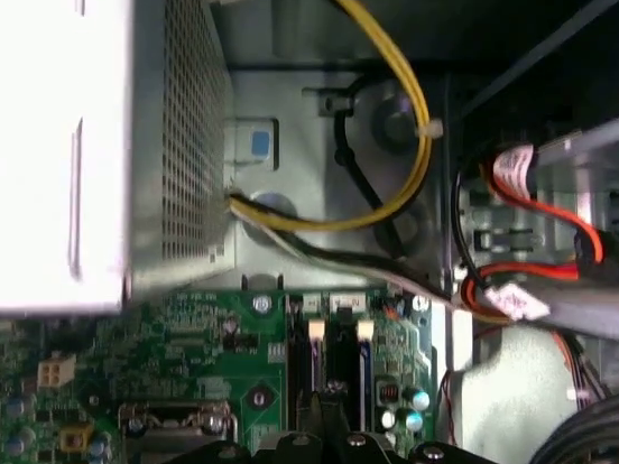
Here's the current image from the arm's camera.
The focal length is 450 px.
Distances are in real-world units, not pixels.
measured distance the spot at x=423, y=262 to the spot at x=58, y=47 - 18.6 cm
measured distance the spot at x=579, y=188 to the spot at x=127, y=287 - 21.2 cm
measured distance the spot at x=593, y=29 to the spot at x=537, y=237 - 11.3 cm
which nearer the spot at x=423, y=262 vs the spot at x=58, y=47 - The spot at x=58, y=47
farther from viewpoint the spot at x=118, y=442 vs the spot at x=127, y=287 - The spot at x=118, y=442
